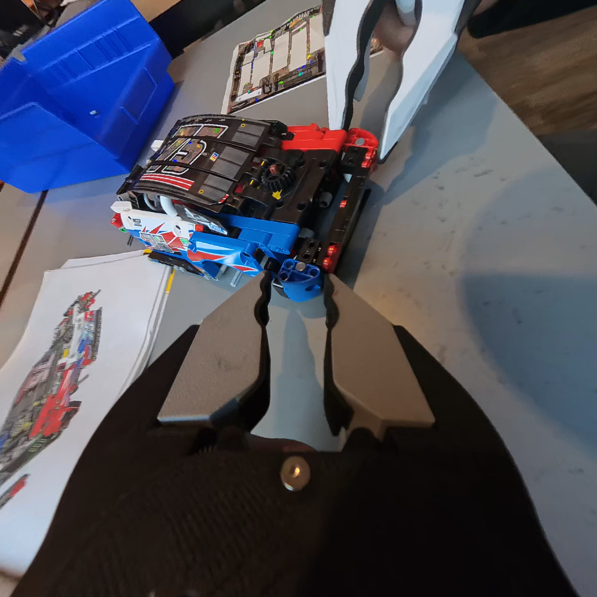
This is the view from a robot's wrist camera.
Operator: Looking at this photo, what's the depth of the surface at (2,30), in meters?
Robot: Estimated at 0.501 meters.
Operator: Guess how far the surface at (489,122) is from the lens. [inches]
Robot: I'd estimate 7.2 inches.
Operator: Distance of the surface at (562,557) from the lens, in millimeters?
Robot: Estimated at 100 millimeters.
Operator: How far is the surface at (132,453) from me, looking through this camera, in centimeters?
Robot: The surface at (132,453) sits about 5.6 centimeters away.
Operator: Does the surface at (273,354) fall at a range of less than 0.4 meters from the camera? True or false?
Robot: true
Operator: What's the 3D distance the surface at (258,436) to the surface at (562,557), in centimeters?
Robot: I get 14.3 centimeters.
